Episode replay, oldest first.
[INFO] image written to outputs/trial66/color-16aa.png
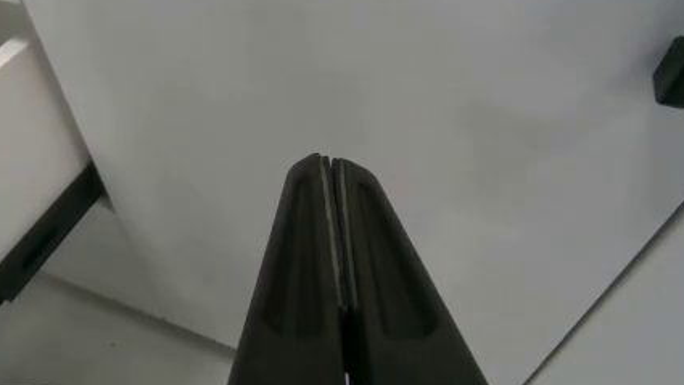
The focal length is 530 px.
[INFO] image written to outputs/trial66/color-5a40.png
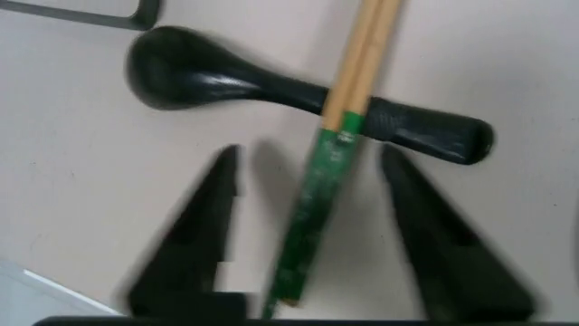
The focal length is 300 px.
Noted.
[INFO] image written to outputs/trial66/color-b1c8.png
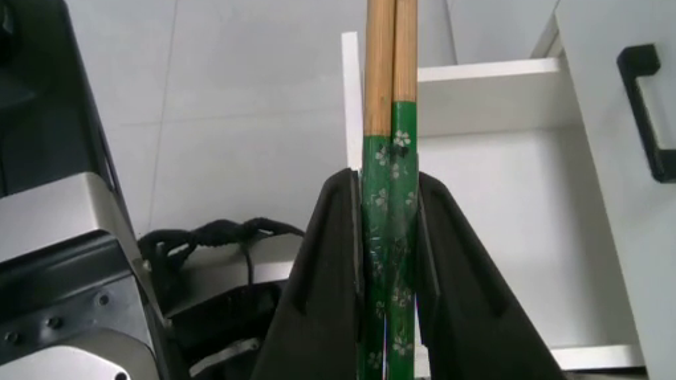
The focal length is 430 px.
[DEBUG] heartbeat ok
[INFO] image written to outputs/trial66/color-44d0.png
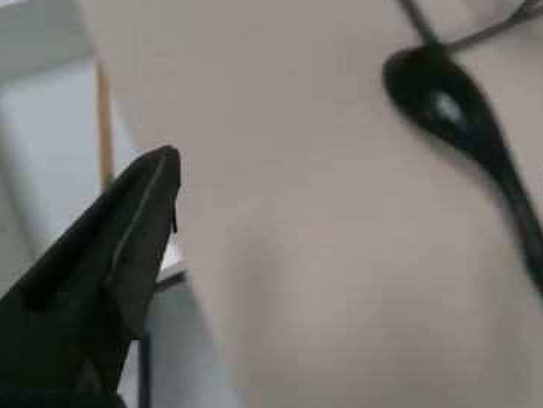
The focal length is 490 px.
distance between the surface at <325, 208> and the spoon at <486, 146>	8.6 cm
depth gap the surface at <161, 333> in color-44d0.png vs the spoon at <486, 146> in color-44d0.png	69.2 cm
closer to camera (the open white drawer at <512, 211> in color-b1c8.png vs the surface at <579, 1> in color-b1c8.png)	the surface at <579, 1> in color-b1c8.png
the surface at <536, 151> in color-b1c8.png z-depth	58.6 cm
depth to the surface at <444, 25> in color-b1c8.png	106.9 cm
